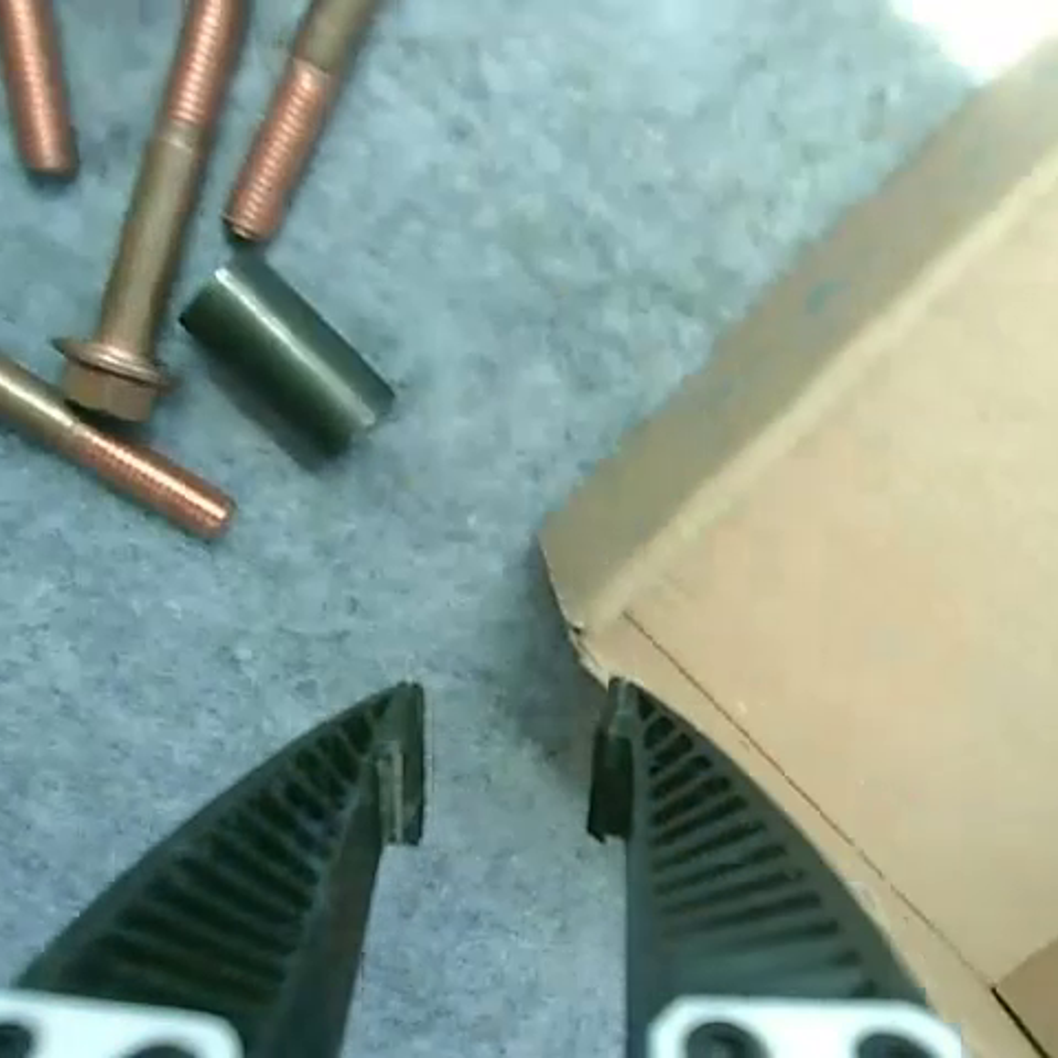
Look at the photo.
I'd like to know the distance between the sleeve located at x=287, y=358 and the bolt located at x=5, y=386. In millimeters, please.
48 mm
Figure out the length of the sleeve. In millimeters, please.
35 mm
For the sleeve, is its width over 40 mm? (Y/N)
N
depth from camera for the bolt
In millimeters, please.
166 mm
